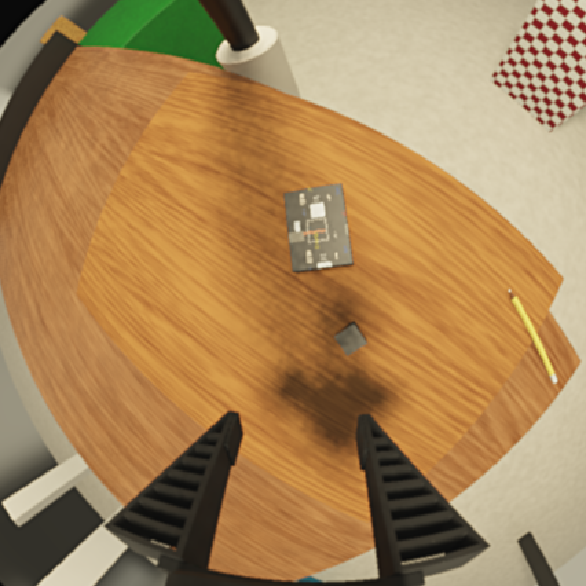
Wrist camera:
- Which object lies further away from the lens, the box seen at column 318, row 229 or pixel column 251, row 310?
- I'd go with pixel column 251, row 310.
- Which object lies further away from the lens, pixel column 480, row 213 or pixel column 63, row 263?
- I'd go with pixel column 63, row 263.
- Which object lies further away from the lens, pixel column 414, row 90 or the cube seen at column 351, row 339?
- I'd go with pixel column 414, row 90.
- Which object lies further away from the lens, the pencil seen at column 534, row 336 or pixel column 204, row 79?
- I'd go with pixel column 204, row 79.
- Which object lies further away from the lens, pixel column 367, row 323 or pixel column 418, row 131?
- I'd go with pixel column 418, row 131.
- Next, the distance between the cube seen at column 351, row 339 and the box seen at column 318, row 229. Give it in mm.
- Close to 103 millimetres.
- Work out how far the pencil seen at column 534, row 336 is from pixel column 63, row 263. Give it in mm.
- ~729 millimetres
